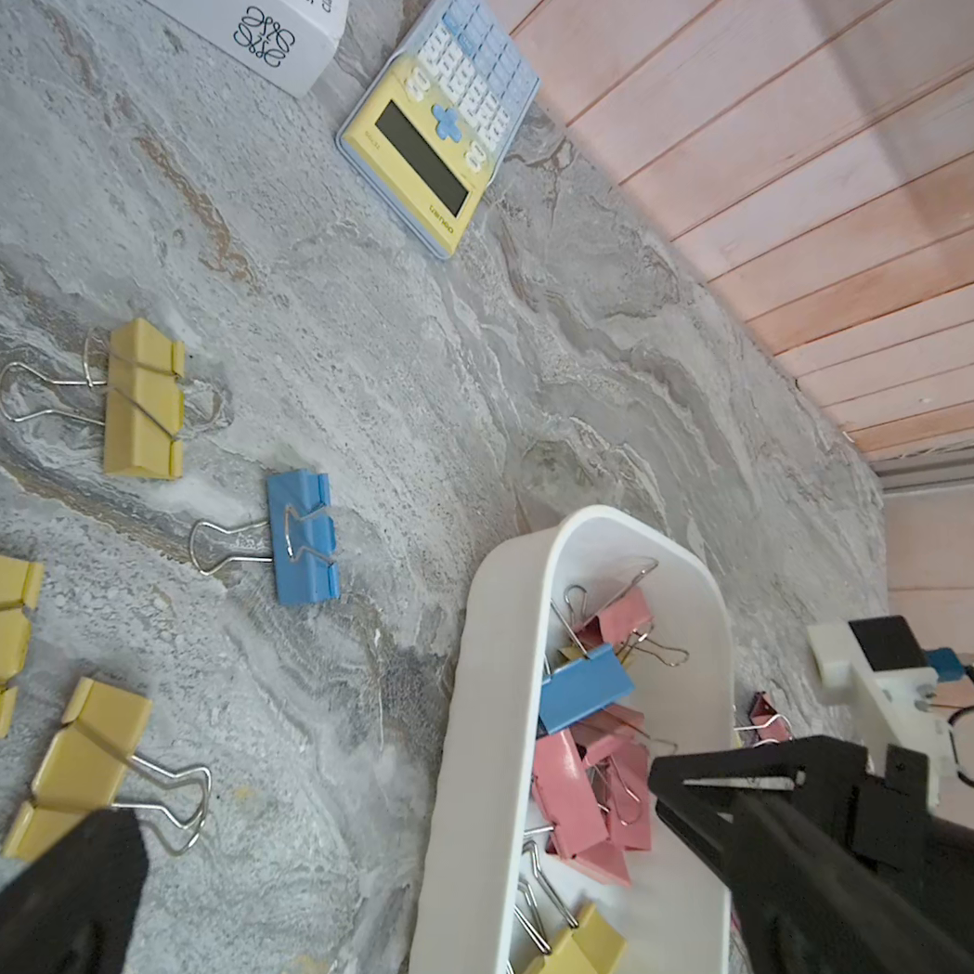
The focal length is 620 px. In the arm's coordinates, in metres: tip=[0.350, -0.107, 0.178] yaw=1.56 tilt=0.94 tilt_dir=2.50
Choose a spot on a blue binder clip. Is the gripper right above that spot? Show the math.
Blue binder clip: pixel (298, 495)
Spot straight below the gripper: (141, 720)
Error right in the image ≈ 0.045 m
Error up in the image ≈ 0.076 m
Image right, in the arm's axes = (cos(yaw), sin(yaw)) = (cos(1.56), sin(1.56)) = (0.011, 1.000)
Image up, in the arm's axes = (-sin(yaw), cos(yaw)) = (-1.000, 0.011)
Move = error right * image right + error up * image up = 0.045 * (0.011, 1.000) + 0.076 * (-1.000, 0.011) = (-0.076, 0.046) m
Goal = tip + move = (0.350, -0.107) + (-0.076, 0.046) = (0.274, -0.061) m
Distance to move = sqrt((-0.076)^2 + 0.046^2) = 0.089 m
Lined up (within 0.02 m)? 0.089 >= 0.02, so no
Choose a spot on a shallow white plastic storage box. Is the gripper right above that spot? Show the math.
Shallow white plastic storage box: pixel (669, 913)
Spot straight below the gripper: (141, 720)
Error right in the image ≈ 0.257 m
Error up in the image ≈ -0.104 m
Image right, in the arm's axes = (cos(yaw), sin(yaw)) = (cos(1.56), sin(1.56)) = (0.011, 1.000)
Image up, in the arm's axes = (-sin(yaw), cos(yaw)) = (-1.000, 0.011)
Move = error right * image right + error up * image up = 0.257 * (0.011, 1.000) + (-0.104) * (-1.000, 0.011) = (0.107, 0.256) m
Goal = tip + move = (0.350, -0.107) + (0.107, 0.256) = (0.457, 0.149) m
Distance to move = sqrt(0.107^2 + 0.256^2) = 0.277 m
Lined up (within 0.02 m)? 0.277 >= 0.02, so no
